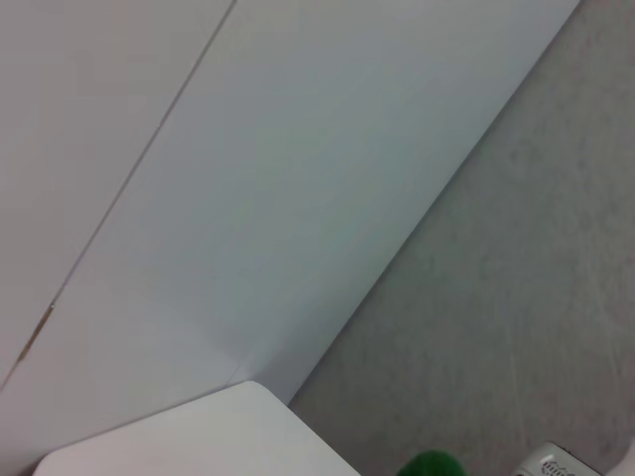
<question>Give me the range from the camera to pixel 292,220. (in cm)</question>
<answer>around 58.3 centimeters</answer>
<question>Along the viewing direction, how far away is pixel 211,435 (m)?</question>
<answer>around 0.638 meters</answer>
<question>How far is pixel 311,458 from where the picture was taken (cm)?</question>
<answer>around 72.1 centimeters</answer>
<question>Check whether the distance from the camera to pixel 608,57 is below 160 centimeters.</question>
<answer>yes</answer>
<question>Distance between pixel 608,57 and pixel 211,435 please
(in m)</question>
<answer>around 0.822 meters</answer>
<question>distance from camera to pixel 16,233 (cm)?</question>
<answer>around 31.4 centimeters</answer>
